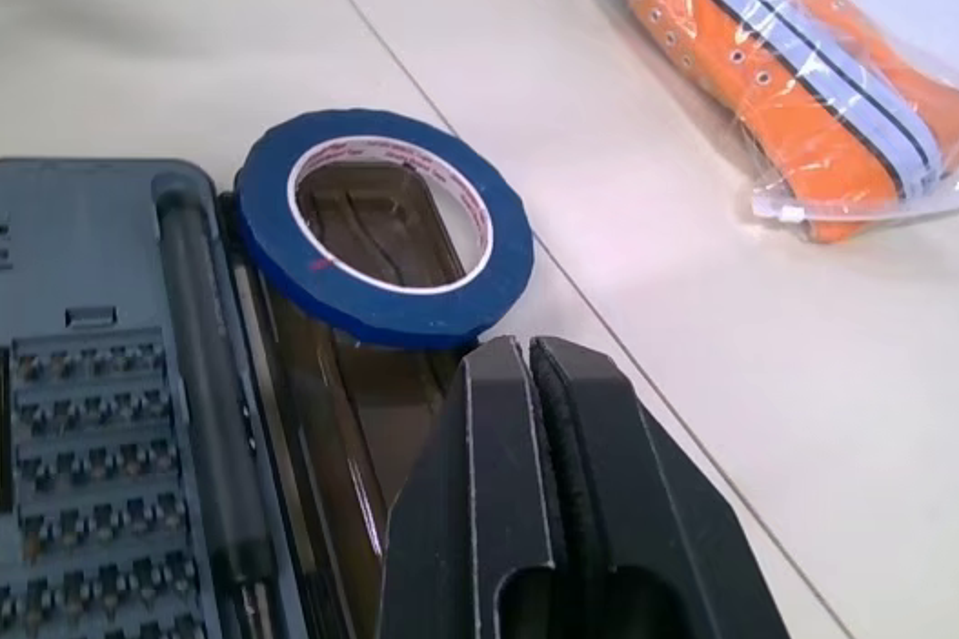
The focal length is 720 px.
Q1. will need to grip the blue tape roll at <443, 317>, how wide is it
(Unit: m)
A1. Somewhere near 0.113 m.

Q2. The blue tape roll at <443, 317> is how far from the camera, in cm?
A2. It's 25.0 cm away.

